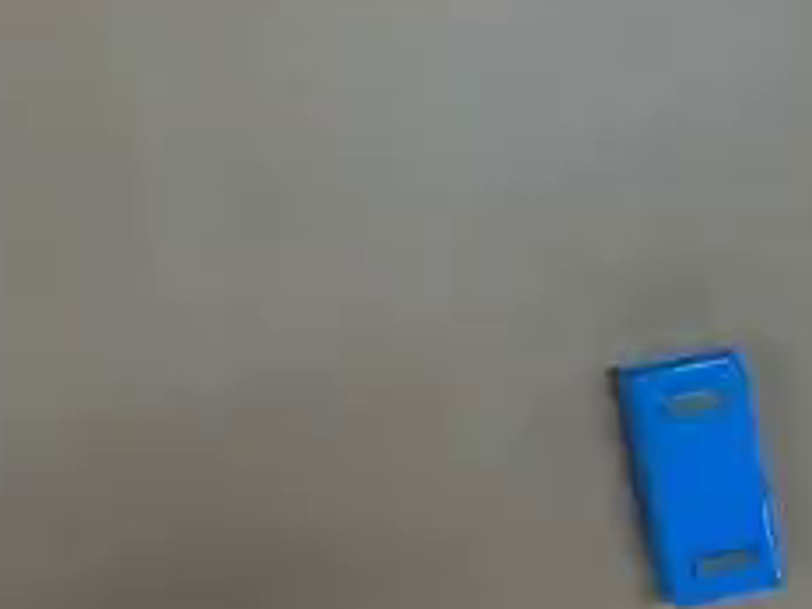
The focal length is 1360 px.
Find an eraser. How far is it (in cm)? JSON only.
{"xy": [694, 470], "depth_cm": 60.0}
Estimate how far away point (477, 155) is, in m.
0.63
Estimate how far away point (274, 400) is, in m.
0.63
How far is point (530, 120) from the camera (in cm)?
63.2
